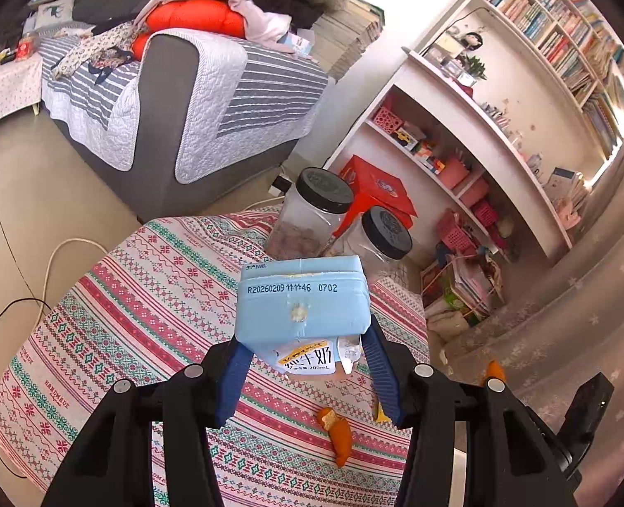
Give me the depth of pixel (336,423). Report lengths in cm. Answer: Pixel (336,423) sits about 29 centimetres away.
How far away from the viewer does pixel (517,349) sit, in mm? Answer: Looks like 581 millimetres.
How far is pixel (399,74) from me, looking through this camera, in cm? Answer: Estimated at 58 centimetres.
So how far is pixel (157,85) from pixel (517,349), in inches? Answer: It comes to 46 inches.
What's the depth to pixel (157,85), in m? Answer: Roughly 0.34 metres.
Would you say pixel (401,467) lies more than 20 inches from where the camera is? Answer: No.
